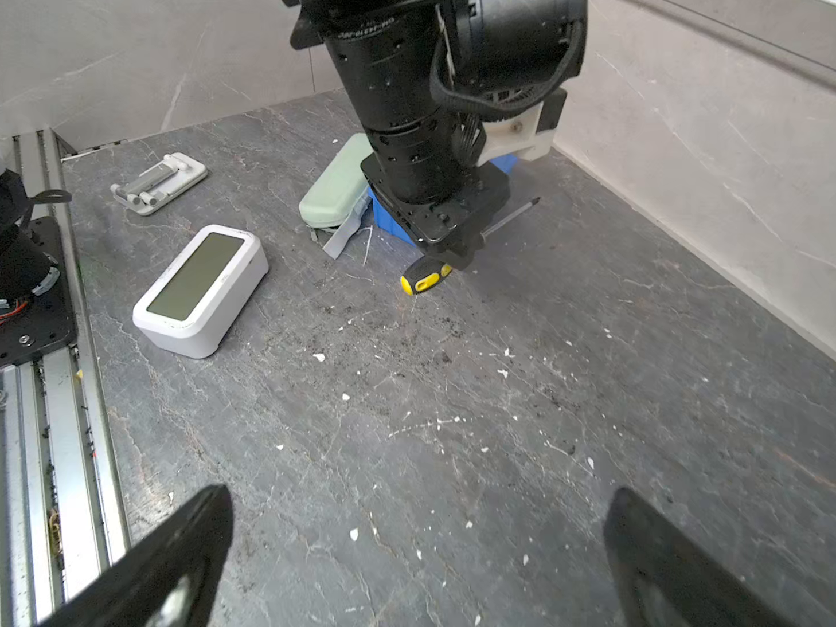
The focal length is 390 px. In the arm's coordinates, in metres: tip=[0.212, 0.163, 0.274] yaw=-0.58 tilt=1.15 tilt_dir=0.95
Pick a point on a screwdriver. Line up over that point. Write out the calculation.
Screwdriver: at (426, 272)
Spot straight below the gripper: (387, 577)
Offset right in the image ≈ 0.018 m
Offset up in the image ≈ 0.186 m
Image right, in the arm's axes = (cos(yaw), sin(yaw)) = (cos(-0.58), sin(-0.58)) = (0.836, -0.548)
Image up, in the arm's axes = (-sin(yaw), cos(yaw)) = (0.548, 0.836)
Move = offset right * image right + offset up * image up = 0.018 * (0.836, -0.548) + 0.186 * (0.548, 0.836) = (0.117, 0.146) m
New position = tip + move = (0.212, 0.163) + (0.117, 0.146) = (0.329, 0.309) m
Distance to move = sqrt(0.117^2 + 0.146^2) = 0.187 m
Lined up before moving (within 0.02 m)? 0.187 >= 0.02, so no
